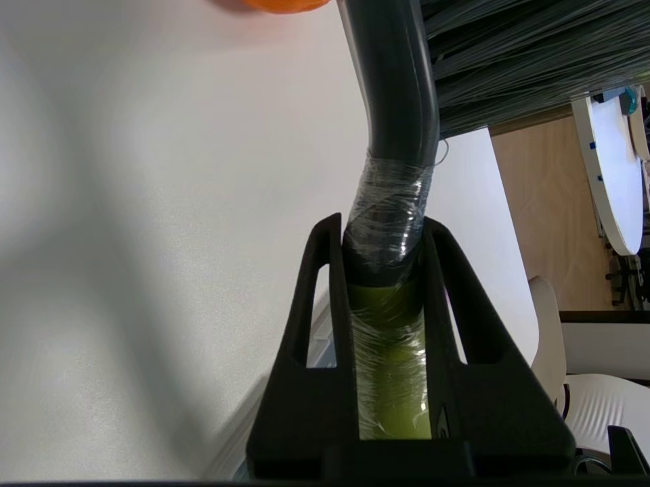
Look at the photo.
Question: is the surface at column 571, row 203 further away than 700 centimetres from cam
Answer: no

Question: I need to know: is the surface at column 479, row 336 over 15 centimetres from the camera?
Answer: no

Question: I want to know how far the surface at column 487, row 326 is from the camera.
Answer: 8.7 centimetres

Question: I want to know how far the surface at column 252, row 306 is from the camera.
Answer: 19.7 centimetres

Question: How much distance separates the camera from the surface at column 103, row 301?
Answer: 15.5 centimetres

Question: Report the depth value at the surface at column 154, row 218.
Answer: 17.2 centimetres

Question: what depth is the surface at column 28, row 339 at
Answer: 13.8 centimetres

